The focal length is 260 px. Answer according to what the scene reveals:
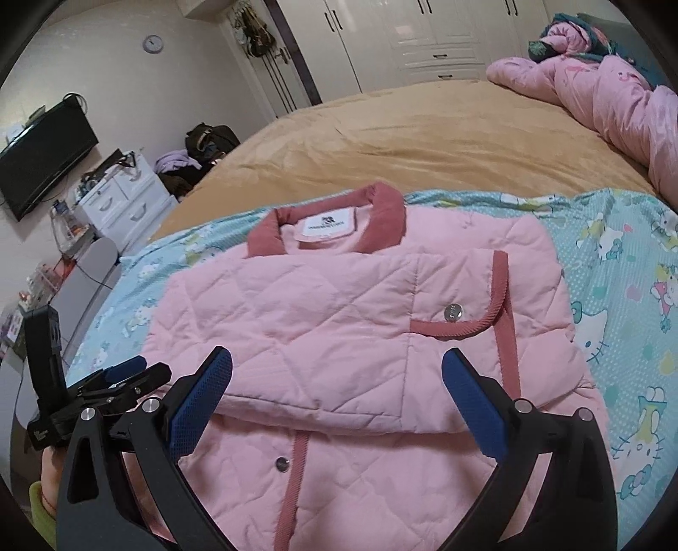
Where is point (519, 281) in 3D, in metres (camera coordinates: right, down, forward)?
(0.160, 0.002, 0.189)

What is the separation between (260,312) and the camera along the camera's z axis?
9.06 inches

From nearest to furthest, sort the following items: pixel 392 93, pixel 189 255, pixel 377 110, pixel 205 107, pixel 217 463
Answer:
pixel 217 463 < pixel 189 255 < pixel 377 110 < pixel 392 93 < pixel 205 107

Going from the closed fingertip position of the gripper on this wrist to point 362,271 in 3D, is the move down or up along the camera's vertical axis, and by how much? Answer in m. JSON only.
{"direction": "up", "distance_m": 0.044}

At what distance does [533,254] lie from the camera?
0.642 feet

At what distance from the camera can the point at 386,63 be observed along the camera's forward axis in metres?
1.684

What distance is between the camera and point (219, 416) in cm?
22.7

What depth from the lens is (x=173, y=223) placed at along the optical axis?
721 millimetres

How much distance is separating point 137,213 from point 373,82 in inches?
86.38

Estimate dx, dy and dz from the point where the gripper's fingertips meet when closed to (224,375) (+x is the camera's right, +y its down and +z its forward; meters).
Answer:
(-0.052, 0.007, -0.026)

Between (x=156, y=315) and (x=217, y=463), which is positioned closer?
(x=217, y=463)

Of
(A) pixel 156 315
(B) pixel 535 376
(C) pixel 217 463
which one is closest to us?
(B) pixel 535 376

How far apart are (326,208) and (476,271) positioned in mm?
279

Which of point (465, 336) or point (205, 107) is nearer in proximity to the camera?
point (465, 336)

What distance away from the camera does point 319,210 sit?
0.408 meters

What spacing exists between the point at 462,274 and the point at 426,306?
1.52 inches

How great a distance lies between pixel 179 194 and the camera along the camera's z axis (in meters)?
1.463

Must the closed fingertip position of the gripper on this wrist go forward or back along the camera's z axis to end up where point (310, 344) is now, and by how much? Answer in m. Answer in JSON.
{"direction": "forward", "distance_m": 0.062}

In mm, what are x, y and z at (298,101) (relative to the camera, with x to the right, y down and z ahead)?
(-446, -2003, 2413)

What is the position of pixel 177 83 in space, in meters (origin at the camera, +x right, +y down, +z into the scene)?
(-1.510, -1.847, 1.568)

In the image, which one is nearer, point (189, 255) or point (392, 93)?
point (189, 255)

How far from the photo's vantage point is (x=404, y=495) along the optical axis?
13.2 cm

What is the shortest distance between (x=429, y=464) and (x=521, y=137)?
0.683m

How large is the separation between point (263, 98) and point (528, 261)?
11.467ft

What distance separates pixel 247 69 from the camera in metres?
2.287

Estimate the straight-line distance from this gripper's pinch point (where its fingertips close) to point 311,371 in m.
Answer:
0.058

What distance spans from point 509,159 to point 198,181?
1760 mm
